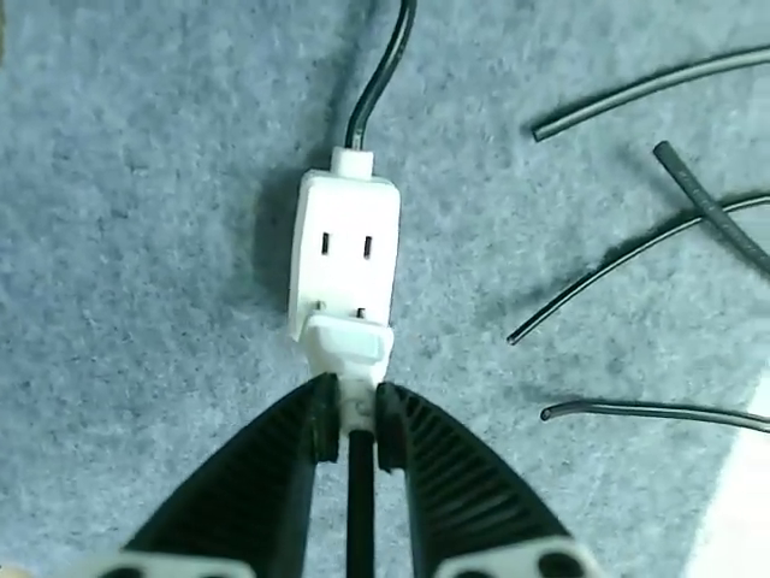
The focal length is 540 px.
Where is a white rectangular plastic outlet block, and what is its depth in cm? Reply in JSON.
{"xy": [345, 228], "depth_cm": 14.9}
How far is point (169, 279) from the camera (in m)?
0.166
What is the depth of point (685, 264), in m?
0.188
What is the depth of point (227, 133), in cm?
15.3
